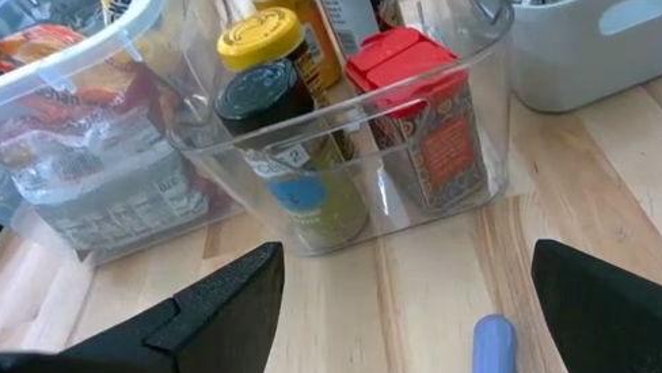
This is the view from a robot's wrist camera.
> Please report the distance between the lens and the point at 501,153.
about 0.227 m
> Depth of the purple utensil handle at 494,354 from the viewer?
about 0.184 m
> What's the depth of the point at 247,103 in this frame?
about 0.205 m
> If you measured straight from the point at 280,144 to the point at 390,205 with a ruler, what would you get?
about 0.080 m
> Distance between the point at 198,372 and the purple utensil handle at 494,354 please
about 0.153 m
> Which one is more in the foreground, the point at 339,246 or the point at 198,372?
the point at 198,372
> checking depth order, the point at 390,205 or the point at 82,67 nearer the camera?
the point at 82,67
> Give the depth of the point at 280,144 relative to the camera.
about 0.197 m
